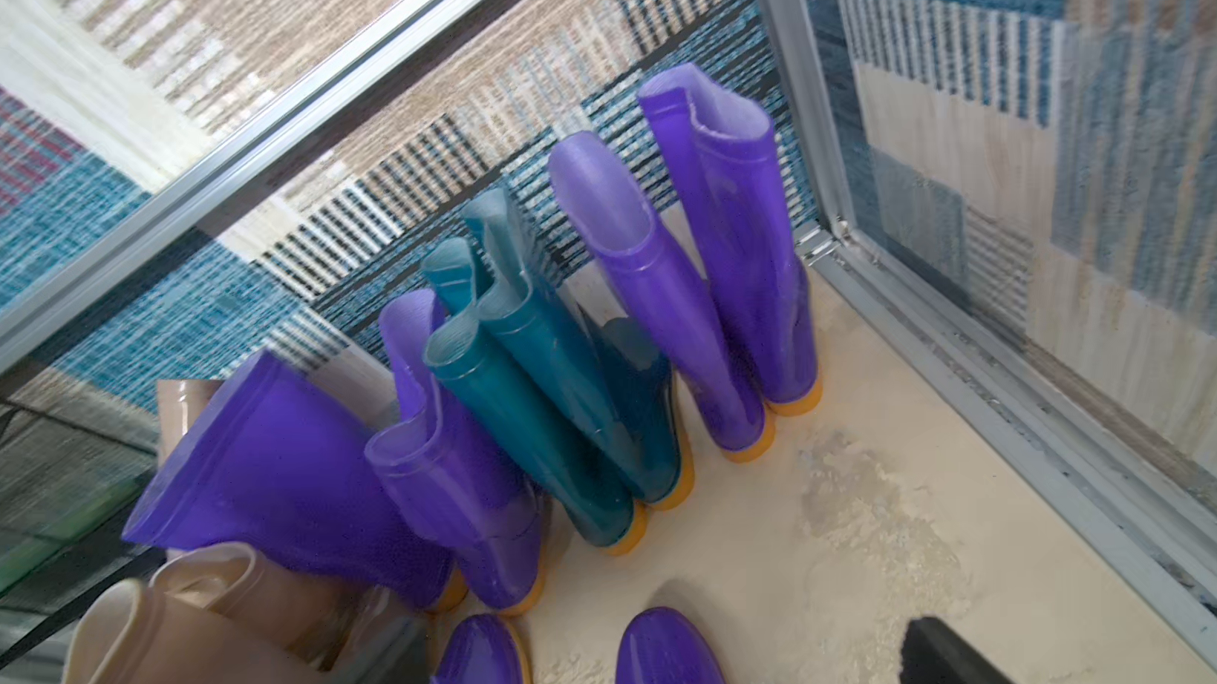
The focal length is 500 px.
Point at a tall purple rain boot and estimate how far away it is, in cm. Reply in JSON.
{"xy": [711, 127], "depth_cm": 30.5}
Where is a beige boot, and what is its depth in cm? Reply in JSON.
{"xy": [167, 668], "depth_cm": 30.4}
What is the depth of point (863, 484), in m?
0.416
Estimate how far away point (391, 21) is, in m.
0.407
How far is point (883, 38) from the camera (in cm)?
39.4
